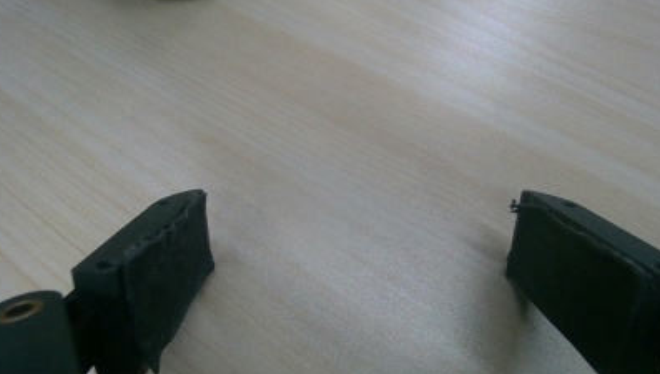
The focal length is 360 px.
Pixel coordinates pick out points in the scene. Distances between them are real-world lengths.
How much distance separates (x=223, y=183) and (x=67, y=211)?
1.88 inches

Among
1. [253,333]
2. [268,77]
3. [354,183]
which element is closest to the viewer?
[253,333]

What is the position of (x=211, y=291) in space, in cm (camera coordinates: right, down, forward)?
(-3.2, 2.9, 9.9)

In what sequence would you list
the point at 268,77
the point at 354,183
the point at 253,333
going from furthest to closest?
the point at 268,77, the point at 354,183, the point at 253,333

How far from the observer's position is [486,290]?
0.10 meters

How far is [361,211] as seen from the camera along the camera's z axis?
0.11 metres

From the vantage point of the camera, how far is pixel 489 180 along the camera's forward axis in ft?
0.38

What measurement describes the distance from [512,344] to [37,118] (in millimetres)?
167

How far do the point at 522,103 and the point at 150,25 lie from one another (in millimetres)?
150

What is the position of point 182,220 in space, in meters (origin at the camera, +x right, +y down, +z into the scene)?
(-0.030, 0.007, 0.073)

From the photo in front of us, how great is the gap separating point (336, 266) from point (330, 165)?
3.3cm

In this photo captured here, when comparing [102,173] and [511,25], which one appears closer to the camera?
[102,173]

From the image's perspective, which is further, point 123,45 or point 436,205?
point 123,45

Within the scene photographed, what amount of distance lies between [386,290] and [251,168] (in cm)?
5.6

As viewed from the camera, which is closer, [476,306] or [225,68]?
[476,306]

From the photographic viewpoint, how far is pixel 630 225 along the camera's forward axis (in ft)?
0.36

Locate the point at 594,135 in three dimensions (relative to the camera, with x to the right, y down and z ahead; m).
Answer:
(0.092, -0.018, 0.125)

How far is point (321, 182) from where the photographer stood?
0.12 m

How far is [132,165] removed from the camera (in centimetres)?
11.7

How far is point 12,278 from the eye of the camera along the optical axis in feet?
0.33

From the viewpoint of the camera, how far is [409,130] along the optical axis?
12.5 centimetres

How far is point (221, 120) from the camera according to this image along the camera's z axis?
126 millimetres

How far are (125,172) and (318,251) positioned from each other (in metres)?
0.07
